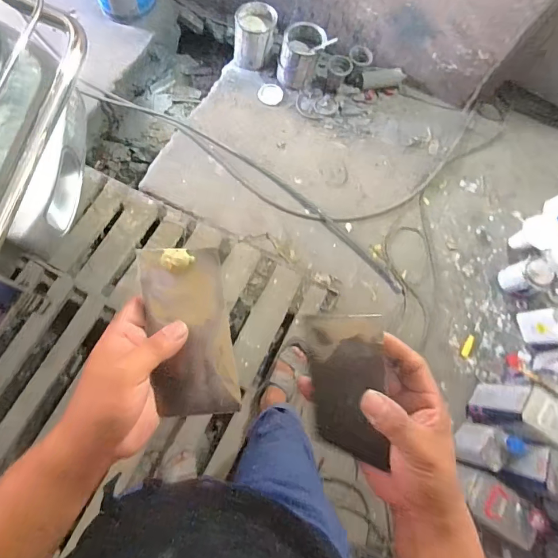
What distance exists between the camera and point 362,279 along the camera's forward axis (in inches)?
57.77

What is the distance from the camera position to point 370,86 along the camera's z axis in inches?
65.35

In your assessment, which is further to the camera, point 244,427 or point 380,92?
point 380,92

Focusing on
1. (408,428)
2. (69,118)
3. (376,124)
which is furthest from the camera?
(376,124)

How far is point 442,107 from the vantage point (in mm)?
1670

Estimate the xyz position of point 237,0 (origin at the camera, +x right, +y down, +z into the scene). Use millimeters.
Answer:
(-180, -1212, 1581)

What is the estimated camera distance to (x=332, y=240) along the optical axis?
1.49 meters

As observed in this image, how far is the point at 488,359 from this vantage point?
1.49 metres

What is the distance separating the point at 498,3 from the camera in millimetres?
1302

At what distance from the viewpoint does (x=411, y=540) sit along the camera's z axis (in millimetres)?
353

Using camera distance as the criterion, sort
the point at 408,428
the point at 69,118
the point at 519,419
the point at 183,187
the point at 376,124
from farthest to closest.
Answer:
1. the point at 376,124
2. the point at 183,187
3. the point at 519,419
4. the point at 69,118
5. the point at 408,428

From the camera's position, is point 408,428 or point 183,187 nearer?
point 408,428

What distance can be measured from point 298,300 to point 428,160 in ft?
2.56

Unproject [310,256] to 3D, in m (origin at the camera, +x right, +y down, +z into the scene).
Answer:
(0.106, -0.094, 1.480)

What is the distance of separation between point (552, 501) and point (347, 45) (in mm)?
1658

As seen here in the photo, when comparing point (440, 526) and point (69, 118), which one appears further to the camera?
point (69, 118)

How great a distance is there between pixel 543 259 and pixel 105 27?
6.431 ft

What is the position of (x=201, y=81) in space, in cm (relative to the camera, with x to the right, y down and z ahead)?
(-39.8, -101.2, 187.7)

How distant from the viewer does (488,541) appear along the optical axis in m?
1.33

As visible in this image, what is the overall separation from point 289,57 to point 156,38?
2.158ft

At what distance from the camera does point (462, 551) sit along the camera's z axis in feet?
1.12

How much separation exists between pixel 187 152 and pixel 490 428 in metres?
1.32

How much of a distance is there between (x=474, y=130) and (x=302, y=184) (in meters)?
0.80
